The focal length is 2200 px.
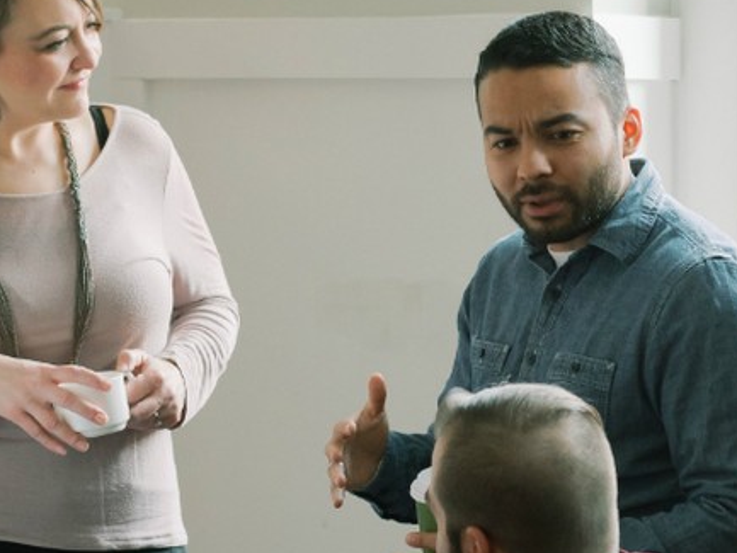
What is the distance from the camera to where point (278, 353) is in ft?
12.7

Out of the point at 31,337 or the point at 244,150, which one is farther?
the point at 244,150

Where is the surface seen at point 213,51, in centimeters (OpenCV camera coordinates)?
(-27, -39, 386)

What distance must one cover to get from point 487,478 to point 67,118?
3.45ft

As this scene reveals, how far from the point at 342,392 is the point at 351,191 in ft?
1.14

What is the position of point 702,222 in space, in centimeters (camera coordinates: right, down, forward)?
(40, -7, 262)

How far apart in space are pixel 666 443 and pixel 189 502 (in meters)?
1.64

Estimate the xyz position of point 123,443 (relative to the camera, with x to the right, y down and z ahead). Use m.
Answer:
(-0.31, 0.21, 2.83)

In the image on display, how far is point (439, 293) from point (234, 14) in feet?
2.08

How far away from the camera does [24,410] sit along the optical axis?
266 cm

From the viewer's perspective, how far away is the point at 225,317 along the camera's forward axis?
302 cm

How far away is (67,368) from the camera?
8.68ft

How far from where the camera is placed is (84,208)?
285 cm

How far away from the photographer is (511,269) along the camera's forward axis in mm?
2755

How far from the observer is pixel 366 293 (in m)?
3.77

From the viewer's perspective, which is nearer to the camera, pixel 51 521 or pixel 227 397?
pixel 51 521

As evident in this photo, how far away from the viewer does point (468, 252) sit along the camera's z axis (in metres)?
3.64

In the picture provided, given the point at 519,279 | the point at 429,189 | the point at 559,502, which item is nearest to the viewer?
the point at 559,502

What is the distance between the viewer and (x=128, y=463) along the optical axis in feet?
9.31

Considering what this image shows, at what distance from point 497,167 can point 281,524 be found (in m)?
1.45

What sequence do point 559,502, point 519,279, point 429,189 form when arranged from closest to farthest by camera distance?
point 559,502 → point 519,279 → point 429,189

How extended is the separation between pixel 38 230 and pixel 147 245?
0.15m

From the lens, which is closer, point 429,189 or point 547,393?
point 547,393
